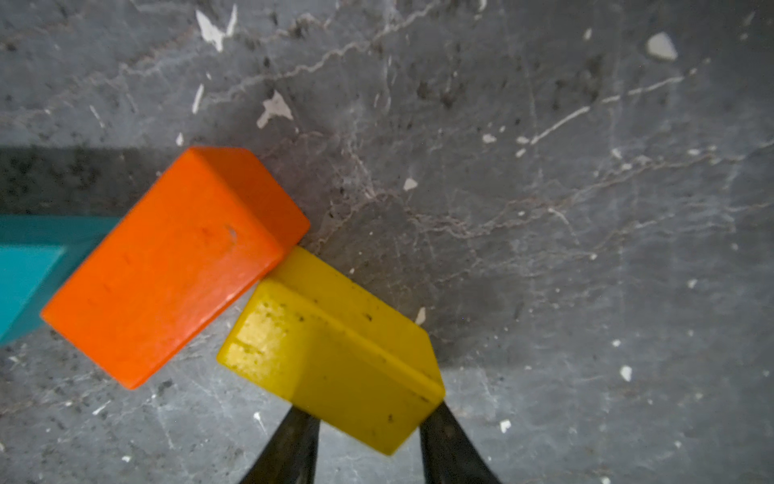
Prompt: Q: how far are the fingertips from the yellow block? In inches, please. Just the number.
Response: 1.4

